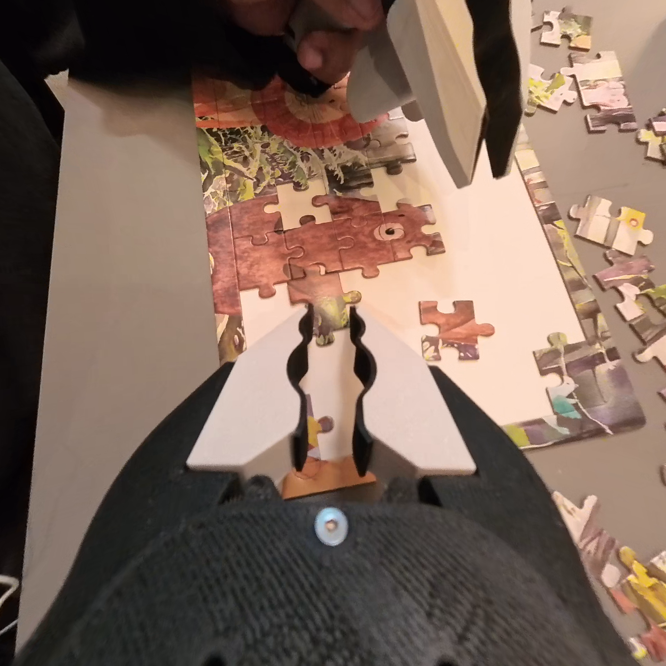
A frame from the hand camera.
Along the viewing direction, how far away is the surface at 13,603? approx. 0.15 m
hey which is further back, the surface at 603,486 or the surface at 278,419 the surface at 603,486
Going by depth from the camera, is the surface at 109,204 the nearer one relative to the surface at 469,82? no
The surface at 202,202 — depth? approx. 0.18 m
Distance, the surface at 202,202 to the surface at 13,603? approx. 0.25 m
